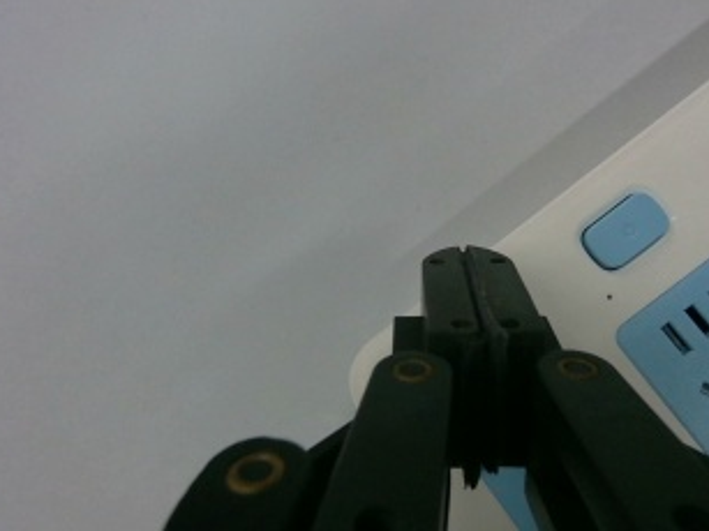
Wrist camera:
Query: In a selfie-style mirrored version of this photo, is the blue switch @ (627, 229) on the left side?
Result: Yes
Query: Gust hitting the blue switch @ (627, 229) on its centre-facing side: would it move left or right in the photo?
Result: Right
